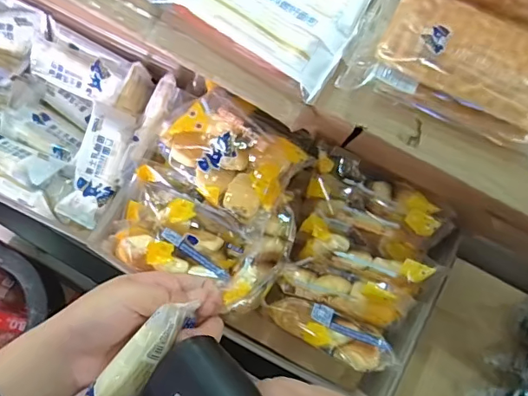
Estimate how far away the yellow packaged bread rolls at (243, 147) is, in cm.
44.2
